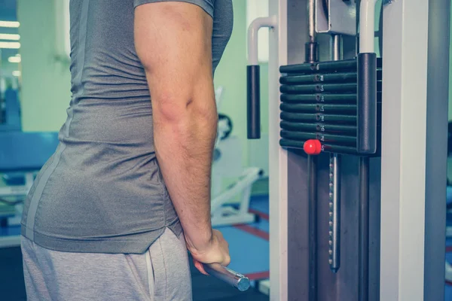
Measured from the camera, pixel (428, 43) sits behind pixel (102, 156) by one foot.
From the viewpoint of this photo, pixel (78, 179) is five feet away.
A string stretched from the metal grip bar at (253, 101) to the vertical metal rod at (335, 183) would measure one foot.
